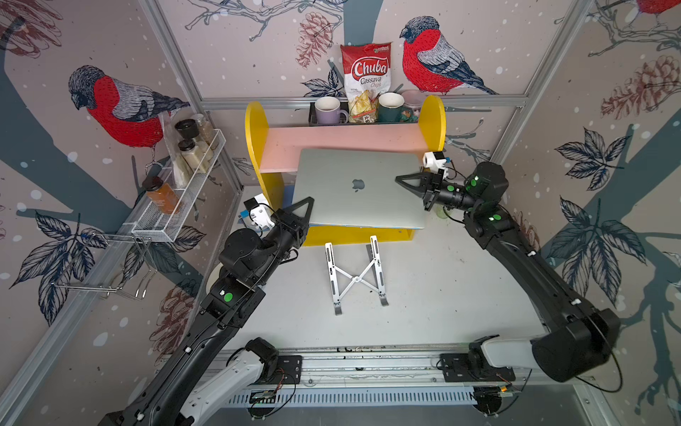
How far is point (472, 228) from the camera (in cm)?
54.9
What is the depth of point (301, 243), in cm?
58.1
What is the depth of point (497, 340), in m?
0.617
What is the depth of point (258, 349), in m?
0.654
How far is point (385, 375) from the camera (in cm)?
73.7
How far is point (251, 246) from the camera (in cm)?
42.9
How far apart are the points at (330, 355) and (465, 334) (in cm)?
43.3
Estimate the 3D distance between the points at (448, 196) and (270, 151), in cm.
50.9
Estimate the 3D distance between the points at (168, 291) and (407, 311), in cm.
77.1
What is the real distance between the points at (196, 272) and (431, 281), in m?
0.857
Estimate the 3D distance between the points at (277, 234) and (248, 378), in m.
0.360
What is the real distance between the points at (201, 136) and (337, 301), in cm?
70.1
